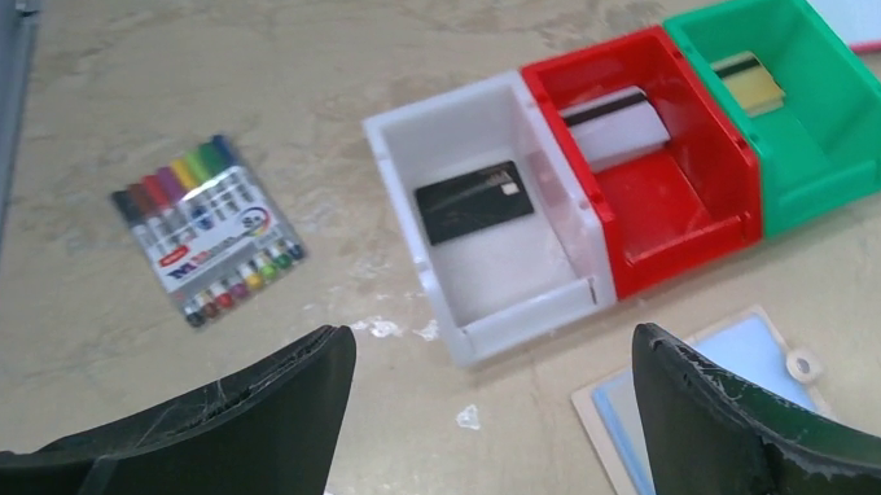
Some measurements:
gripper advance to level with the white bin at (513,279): 185 millimetres.
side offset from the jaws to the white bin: Right: 3 millimetres.
